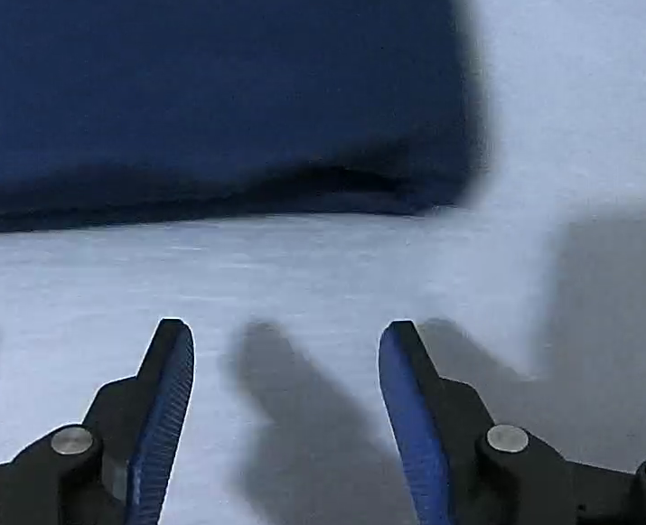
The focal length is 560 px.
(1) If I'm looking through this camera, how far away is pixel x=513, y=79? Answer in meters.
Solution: About 0.169 meters
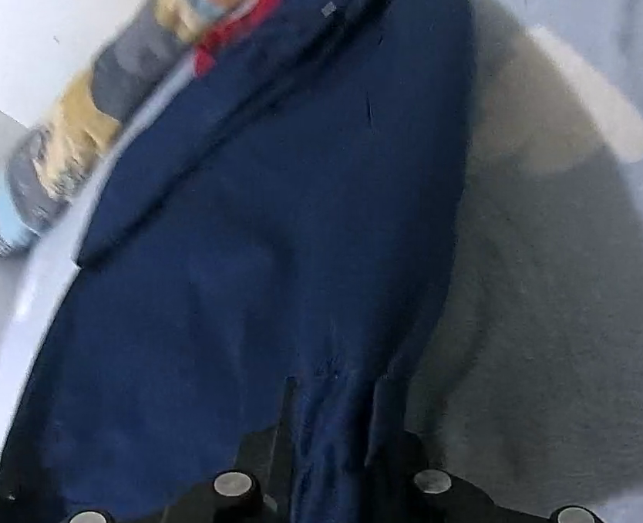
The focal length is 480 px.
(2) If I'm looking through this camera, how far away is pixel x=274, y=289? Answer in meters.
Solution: About 0.258 meters
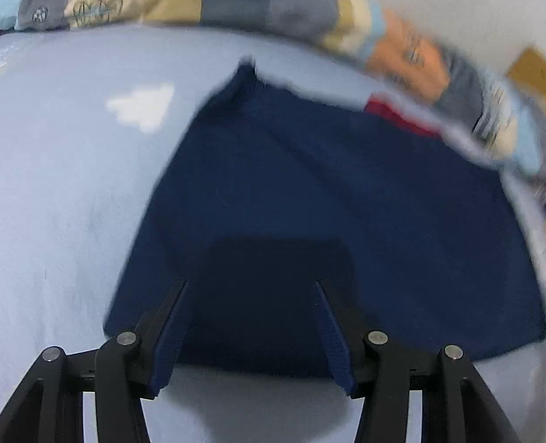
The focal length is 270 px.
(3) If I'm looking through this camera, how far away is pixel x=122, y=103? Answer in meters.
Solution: About 0.240 meters
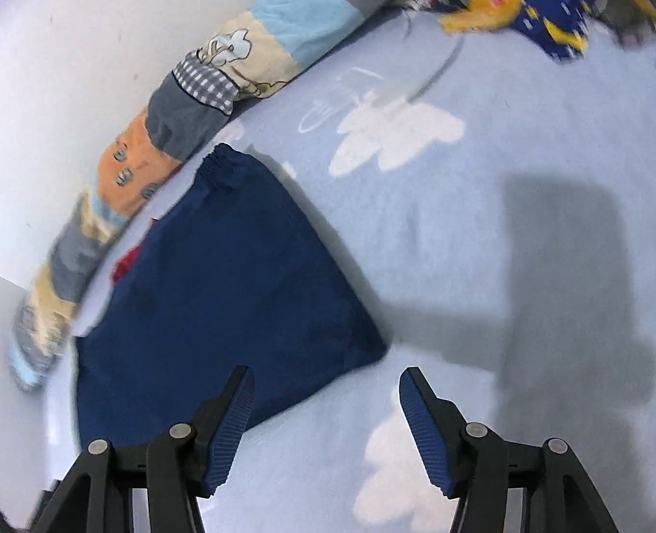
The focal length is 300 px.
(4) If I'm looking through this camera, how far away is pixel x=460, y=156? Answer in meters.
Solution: About 0.192 meters
